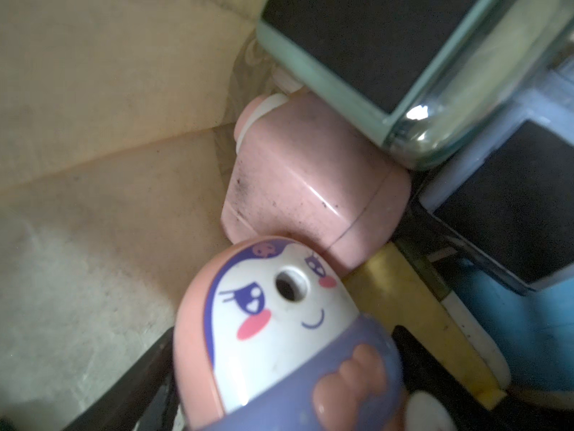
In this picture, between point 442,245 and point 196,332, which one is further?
point 442,245

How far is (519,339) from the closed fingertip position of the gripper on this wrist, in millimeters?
111

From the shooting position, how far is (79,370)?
0.249 ft

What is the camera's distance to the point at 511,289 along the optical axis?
0.335 feet

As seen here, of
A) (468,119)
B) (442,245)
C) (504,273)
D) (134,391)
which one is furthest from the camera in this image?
(442,245)

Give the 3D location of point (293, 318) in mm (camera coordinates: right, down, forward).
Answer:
(2, 26, 66)

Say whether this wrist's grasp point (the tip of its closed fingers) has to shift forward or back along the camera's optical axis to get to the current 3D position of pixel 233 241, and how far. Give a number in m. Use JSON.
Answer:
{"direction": "forward", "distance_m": 0.026}

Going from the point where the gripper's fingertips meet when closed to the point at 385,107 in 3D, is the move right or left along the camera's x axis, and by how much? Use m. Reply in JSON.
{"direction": "right", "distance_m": 0.022}

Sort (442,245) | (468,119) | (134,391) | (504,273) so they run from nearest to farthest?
1. (468,119)
2. (134,391)
3. (504,273)
4. (442,245)

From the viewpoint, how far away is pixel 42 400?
0.07 meters

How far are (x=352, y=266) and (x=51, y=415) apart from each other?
10.4cm

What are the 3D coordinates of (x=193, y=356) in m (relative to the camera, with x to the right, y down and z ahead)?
(-0.025, 0.035, 0.066)

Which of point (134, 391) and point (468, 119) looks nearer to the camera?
point (468, 119)

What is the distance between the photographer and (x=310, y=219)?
0.09 meters

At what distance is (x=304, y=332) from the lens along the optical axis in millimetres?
65

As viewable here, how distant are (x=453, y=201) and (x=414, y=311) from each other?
50mm

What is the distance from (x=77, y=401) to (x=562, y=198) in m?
0.16

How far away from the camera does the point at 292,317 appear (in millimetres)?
66

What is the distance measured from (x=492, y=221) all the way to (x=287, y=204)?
0.256 feet

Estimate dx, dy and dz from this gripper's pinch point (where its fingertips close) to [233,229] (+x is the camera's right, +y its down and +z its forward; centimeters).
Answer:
(-2.8, -4.2, 2.2)

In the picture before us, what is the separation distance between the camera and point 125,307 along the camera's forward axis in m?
0.08

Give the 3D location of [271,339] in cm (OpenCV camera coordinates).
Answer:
(-0.4, 2.9, 6.2)

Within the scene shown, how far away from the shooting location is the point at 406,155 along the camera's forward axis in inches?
2.37

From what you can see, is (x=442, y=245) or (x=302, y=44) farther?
(x=442, y=245)

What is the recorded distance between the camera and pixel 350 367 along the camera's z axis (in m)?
0.06

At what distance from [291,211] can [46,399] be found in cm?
9.0

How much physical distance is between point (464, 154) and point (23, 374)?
14.9 centimetres
